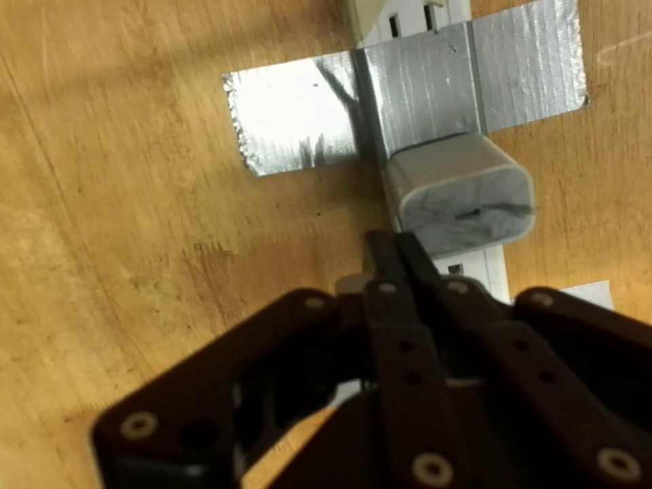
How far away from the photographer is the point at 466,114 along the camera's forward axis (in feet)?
0.658

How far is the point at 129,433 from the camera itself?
78 mm

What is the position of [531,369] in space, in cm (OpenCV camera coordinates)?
(3.7, 2.2, 9.0)

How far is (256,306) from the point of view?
10.46 inches

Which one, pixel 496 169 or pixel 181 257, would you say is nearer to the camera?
pixel 496 169

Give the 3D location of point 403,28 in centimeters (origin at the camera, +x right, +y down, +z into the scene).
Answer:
(2.9, -8.1, 18.8)

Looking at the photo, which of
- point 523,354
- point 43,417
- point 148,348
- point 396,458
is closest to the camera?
point 396,458

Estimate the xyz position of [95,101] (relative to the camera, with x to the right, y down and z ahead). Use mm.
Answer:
(-108, -67, 231)

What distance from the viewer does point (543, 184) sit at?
238 mm

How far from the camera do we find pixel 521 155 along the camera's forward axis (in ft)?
0.767

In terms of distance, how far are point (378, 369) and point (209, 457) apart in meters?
0.033

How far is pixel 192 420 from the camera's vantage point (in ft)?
0.272

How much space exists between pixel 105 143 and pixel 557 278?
234 mm

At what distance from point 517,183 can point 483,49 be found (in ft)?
0.266

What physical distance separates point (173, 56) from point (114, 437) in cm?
18.9

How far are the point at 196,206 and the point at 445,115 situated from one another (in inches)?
4.95

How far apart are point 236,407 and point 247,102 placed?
0.168 meters

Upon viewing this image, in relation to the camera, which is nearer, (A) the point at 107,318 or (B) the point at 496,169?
(B) the point at 496,169

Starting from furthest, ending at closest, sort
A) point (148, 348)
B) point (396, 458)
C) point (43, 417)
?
point (43, 417), point (148, 348), point (396, 458)

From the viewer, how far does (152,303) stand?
269mm

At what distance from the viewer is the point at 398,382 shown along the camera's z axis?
85 mm

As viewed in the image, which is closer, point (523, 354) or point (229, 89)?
point (523, 354)

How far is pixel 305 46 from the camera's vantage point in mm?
218
